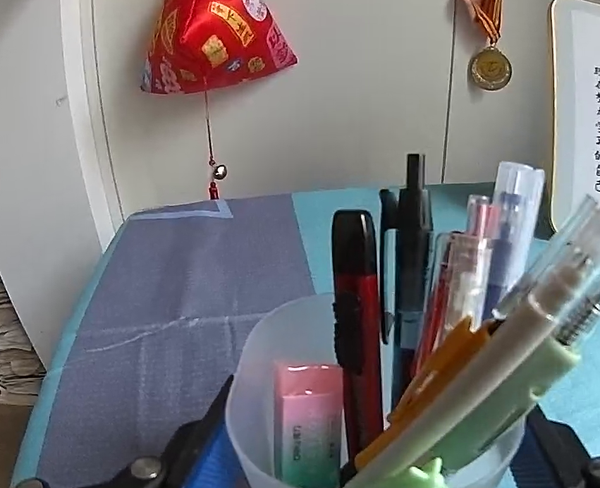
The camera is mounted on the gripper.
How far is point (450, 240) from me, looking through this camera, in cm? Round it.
Roughly 10 centimetres from the viewpoint.
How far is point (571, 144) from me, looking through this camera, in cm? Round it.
Roughly 32 centimetres from the viewpoint.
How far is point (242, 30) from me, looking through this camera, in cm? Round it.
Roughly 45 centimetres from the viewpoint.
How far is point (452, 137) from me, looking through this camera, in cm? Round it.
Roughly 63 centimetres from the viewpoint.
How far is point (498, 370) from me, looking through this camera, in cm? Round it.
Roughly 7 centimetres from the viewpoint.
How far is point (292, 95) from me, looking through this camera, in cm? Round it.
Roughly 59 centimetres from the viewpoint.
